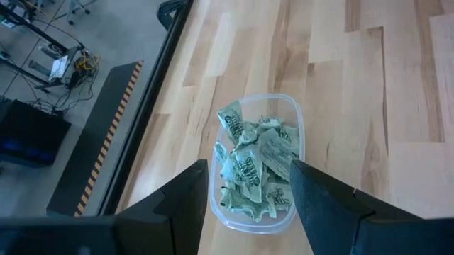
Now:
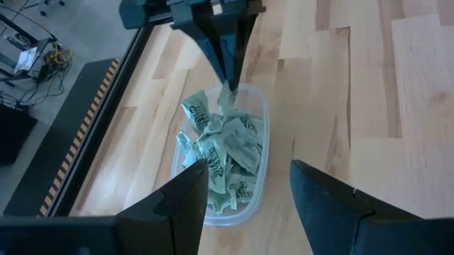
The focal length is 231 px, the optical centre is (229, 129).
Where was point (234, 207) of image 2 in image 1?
[273, 216]
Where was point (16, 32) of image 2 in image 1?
[49, 43]
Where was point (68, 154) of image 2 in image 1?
[100, 155]
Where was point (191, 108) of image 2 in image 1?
[226, 117]
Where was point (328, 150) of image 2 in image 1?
[365, 155]
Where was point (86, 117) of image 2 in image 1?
[114, 119]
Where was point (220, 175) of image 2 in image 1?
[256, 184]
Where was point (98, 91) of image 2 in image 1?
[124, 94]
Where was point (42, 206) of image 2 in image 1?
[79, 203]
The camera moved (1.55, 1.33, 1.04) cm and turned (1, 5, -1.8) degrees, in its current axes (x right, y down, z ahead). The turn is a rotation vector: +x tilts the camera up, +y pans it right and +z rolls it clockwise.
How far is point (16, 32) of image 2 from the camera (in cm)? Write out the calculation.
Match in image 1: (49, 43)
Lens distortion: small
With the camera's turn undone = (49, 43) rotated by (-1, -5, 1.8) degrees = (19, 35)
Disparity in x = 19 − 16 = 3 px, too small to triangulate
Estimated depth ≈ 282.7 cm
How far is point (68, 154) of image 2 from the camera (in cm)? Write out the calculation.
Match in image 1: (100, 155)
Lens distortion: small
With the camera's turn undone = (100, 155) rotated by (-1, -5, 1.8) degrees = (71, 156)
Disparity in x = 71 − 68 = 3 px, too small to triangulate
Estimated depth ≈ 177.8 cm
